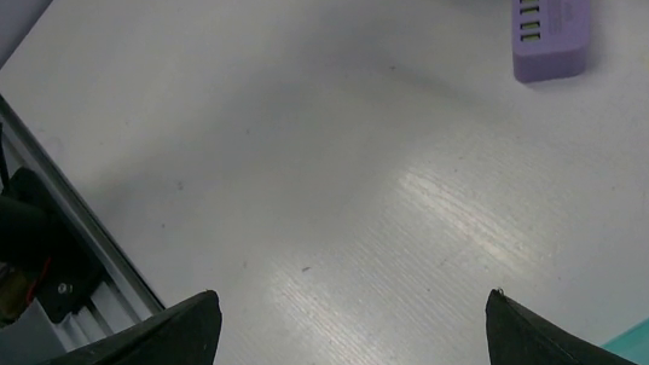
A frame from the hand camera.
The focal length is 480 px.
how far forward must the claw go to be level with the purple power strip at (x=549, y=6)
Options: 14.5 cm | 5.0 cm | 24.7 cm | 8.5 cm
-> 24.7 cm
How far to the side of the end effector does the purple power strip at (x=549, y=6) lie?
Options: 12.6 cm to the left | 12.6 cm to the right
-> 12.6 cm to the right
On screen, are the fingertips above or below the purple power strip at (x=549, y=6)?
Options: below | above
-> below
